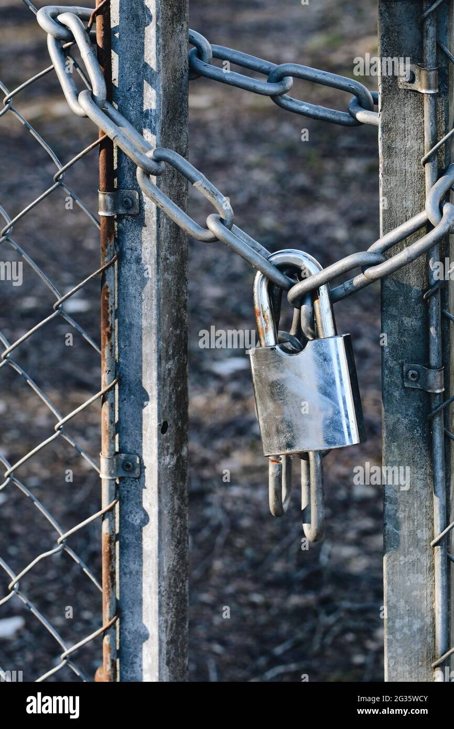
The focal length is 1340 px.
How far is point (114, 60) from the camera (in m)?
0.657
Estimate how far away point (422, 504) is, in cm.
66.1
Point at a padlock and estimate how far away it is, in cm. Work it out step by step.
Location: (304, 376)
Edge pixels: (285, 250), (315, 449)
Apparent span = √((315 − 285)² + (449 − 250)²) = 201 px
True span ≈ 9.4 cm
Depth = focal length × true span / apparent span = 1340 × 9.4 / 201 = 62.7 cm
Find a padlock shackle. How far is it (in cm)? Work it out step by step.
Location: (266, 301)
Edge pixels: (276, 345), (297, 250)
Apparent span = √((297 − 276)² + (345 − 250)²) = 97 px
True span ≈ 4.6 cm
Depth = focal length × true span / apparent span = 1340 × 4.6 / 97 = 63.5 cm
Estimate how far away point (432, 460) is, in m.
0.657
